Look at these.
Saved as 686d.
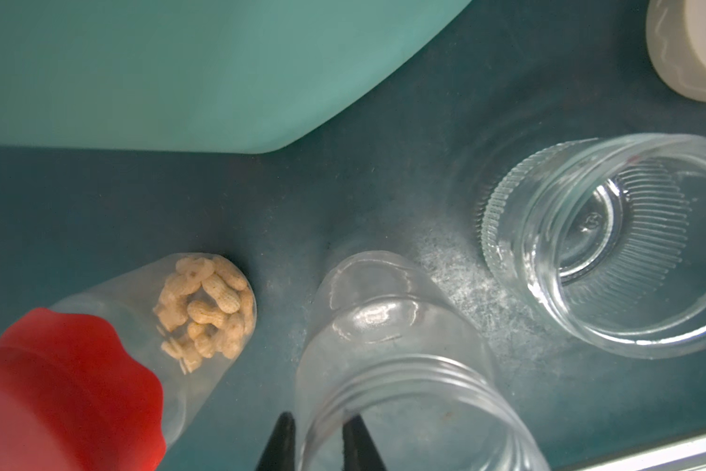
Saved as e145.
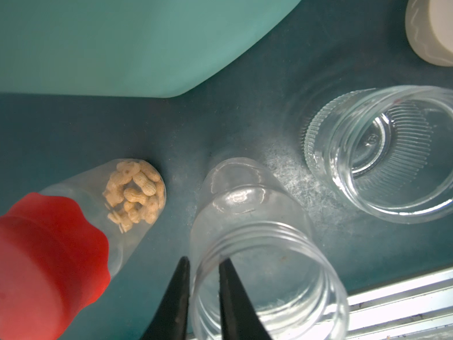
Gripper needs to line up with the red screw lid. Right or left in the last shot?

left

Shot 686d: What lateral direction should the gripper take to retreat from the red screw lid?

right

